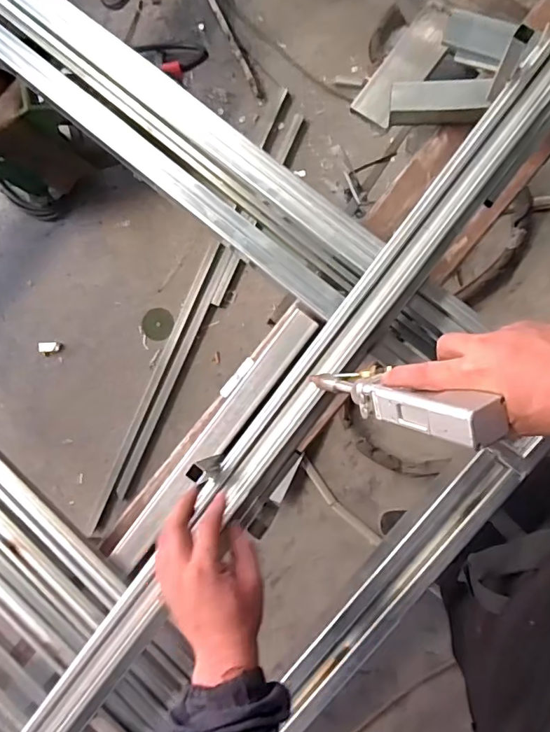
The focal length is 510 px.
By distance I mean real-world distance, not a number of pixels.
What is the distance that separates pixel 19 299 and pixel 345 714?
144.2 cm

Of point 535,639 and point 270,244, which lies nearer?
point 535,639

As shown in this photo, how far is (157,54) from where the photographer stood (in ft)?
4.965

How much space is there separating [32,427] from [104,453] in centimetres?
22.5

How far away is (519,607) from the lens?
369 mm

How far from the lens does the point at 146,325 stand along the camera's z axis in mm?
1451

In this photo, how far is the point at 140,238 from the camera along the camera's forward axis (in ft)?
4.921

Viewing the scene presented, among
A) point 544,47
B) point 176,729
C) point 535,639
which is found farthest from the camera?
point 544,47

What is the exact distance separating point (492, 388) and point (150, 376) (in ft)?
3.909

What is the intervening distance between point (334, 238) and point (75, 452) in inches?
43.76

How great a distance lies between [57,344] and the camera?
1.510 metres

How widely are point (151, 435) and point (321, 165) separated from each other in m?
0.888

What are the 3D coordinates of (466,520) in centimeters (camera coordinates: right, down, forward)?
(22.7, 18.3, 60.1)

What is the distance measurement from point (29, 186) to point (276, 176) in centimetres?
104.9

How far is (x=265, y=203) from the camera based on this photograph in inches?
28.03

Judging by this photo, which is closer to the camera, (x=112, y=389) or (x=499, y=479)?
(x=499, y=479)

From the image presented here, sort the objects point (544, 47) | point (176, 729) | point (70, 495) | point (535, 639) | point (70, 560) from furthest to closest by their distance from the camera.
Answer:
point (70, 495)
point (70, 560)
point (544, 47)
point (176, 729)
point (535, 639)

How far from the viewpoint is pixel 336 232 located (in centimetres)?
67.1

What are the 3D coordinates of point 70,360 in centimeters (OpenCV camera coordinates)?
(-59.4, -1.4, 150.1)

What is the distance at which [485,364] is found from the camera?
389 mm

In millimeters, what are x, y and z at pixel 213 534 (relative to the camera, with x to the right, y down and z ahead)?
(-58, 160, 484)

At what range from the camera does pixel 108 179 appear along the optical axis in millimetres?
1454

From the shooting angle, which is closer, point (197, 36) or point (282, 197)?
point (282, 197)
